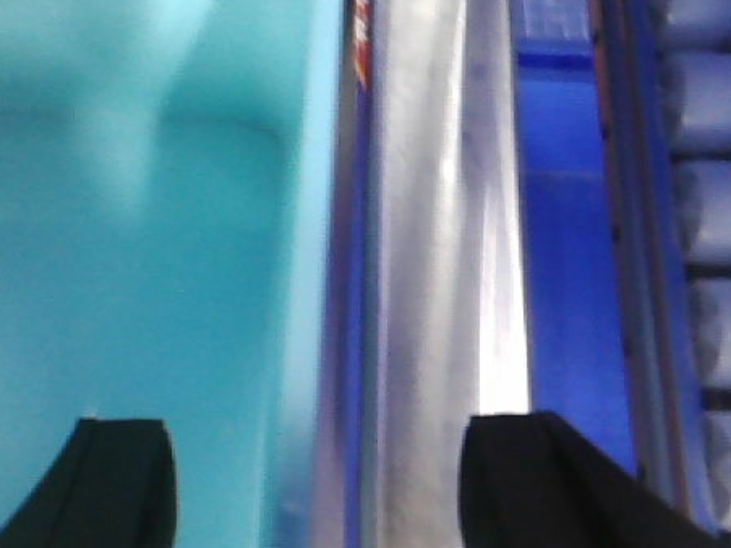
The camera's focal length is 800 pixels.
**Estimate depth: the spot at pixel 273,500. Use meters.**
0.123 metres

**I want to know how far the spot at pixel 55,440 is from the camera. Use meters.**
0.200 metres

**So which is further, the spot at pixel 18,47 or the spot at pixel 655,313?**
the spot at pixel 655,313

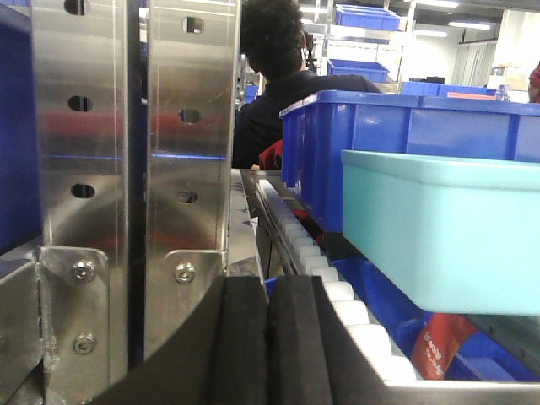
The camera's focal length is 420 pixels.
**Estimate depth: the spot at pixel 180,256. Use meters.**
0.262 metres

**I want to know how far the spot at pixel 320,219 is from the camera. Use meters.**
0.542 metres

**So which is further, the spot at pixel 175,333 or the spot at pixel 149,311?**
the spot at pixel 149,311

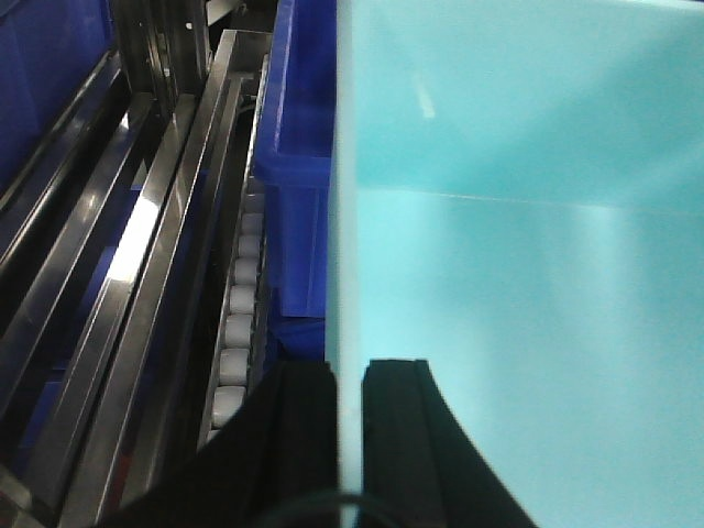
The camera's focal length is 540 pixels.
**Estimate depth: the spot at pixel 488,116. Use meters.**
0.234 metres

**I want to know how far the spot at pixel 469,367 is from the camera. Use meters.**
0.215 metres

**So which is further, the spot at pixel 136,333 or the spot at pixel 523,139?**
the spot at pixel 136,333

